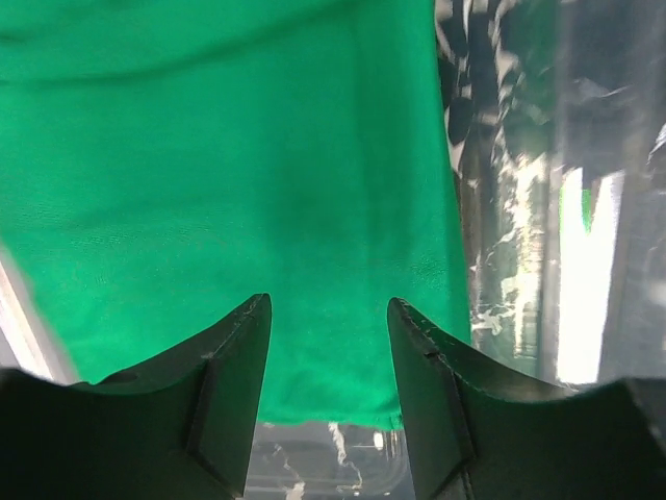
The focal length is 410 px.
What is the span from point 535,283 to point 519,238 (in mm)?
23

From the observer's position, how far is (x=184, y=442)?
6.5cm

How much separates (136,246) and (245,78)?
3.41 inches

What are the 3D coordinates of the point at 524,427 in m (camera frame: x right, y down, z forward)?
(0.022, 0.020, 0.047)

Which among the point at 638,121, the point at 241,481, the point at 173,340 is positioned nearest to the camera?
the point at 241,481

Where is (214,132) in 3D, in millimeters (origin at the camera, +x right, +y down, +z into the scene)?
(-46, -47, 156)

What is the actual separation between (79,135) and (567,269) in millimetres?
214

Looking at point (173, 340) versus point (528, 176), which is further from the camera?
point (173, 340)

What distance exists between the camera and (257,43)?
141 millimetres

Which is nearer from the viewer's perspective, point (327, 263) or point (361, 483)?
point (327, 263)

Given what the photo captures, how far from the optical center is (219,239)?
170 millimetres

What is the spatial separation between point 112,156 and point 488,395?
166 mm

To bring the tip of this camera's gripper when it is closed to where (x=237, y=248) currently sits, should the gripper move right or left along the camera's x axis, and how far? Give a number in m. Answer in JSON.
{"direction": "left", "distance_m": 0.039}

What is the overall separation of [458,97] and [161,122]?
11.7 centimetres

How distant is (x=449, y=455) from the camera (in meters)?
0.075

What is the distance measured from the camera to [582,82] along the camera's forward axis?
0.150m

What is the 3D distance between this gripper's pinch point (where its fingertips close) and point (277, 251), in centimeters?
3.6

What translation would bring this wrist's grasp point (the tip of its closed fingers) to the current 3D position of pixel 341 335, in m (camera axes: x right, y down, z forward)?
(0.005, 0.018, 0.035)

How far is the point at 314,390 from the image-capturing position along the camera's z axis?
196 mm

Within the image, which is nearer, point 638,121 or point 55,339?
point 638,121

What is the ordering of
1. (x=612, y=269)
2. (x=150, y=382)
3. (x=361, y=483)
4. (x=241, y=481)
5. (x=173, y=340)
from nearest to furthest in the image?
(x=150, y=382) → (x=241, y=481) → (x=612, y=269) → (x=173, y=340) → (x=361, y=483)

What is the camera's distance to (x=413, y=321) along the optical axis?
4.59 inches

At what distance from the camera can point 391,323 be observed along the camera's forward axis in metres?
0.148

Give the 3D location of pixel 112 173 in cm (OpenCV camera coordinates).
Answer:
(-9.2, -3.3, 16.8)

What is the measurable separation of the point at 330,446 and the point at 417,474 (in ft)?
0.484

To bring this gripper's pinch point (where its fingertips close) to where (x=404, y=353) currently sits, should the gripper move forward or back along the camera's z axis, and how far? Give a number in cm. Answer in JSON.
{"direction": "back", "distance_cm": 2.7}

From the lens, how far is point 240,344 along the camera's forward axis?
0.101 m
